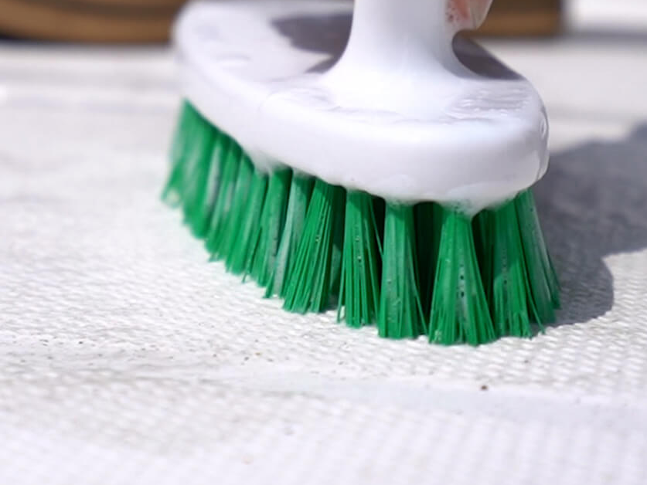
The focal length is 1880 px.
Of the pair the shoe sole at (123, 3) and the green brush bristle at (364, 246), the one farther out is the shoe sole.
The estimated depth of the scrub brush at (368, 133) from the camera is 0.427m.
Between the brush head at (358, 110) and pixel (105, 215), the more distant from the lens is pixel (105, 215).
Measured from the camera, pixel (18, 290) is 0.465m away.
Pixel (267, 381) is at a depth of 0.417m.
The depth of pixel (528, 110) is 0.438m.
